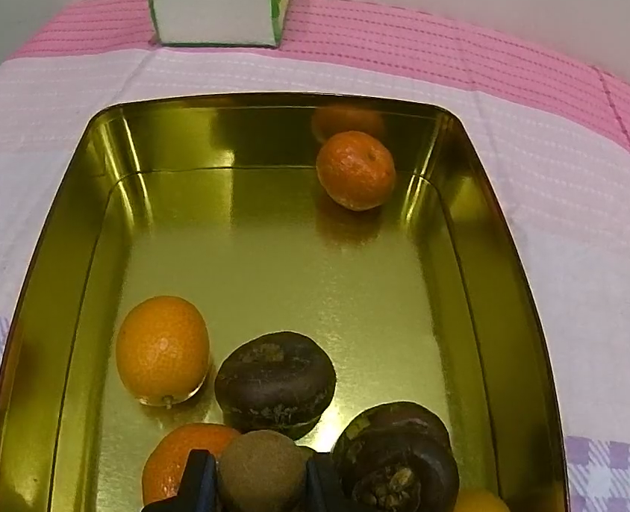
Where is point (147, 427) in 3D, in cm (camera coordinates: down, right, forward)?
(6.3, -6.3, 15.5)

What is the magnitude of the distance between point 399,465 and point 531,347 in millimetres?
65

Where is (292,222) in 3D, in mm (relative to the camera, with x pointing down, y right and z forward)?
(-16, -11, 219)

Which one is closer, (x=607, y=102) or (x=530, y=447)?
(x=530, y=447)

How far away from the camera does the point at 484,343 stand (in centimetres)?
18.2

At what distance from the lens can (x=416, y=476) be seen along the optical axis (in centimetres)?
11.0

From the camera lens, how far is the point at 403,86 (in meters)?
0.31

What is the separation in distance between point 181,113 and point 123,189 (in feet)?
0.17

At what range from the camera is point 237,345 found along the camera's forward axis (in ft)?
0.59

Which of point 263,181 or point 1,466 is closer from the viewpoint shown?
point 1,466

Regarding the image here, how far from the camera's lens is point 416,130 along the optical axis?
0.726 feet

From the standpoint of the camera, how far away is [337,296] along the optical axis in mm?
197

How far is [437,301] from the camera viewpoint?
20.1cm

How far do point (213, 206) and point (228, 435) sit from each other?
0.404 feet

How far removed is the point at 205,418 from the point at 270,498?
67mm

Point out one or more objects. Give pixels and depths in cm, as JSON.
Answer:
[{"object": "round brown kiwi", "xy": [261, 475], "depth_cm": 10.1}, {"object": "gold metal tray", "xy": [517, 303], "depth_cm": 15.5}]

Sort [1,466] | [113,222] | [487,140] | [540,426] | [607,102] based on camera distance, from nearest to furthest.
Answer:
[1,466] → [540,426] → [113,222] → [487,140] → [607,102]

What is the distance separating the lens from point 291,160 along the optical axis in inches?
9.39
